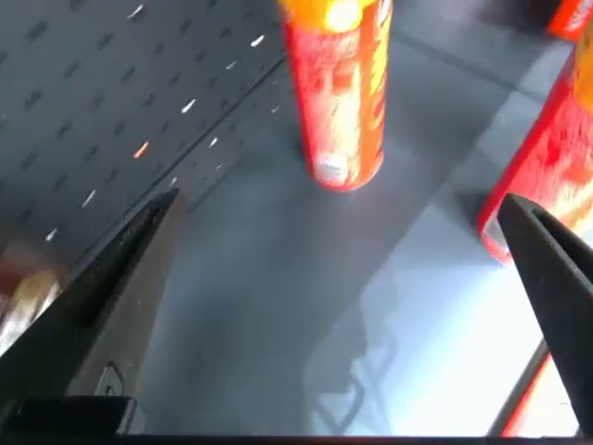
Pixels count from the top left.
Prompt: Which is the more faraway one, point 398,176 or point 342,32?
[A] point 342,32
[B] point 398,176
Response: B

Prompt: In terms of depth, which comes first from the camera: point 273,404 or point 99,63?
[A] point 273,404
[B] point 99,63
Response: B

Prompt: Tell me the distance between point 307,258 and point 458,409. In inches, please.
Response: 6 inches

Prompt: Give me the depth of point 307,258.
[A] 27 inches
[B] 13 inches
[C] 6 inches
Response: B

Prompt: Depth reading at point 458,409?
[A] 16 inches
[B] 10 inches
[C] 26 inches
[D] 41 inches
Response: B

